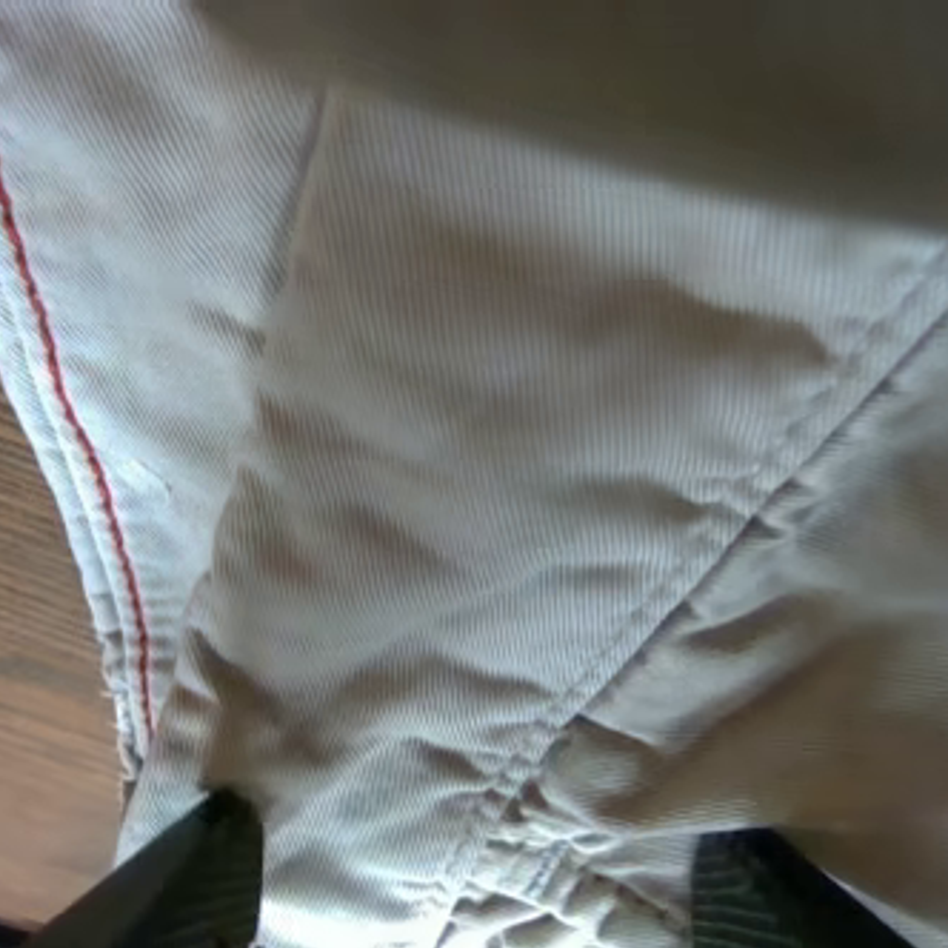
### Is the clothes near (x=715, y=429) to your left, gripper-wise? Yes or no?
no

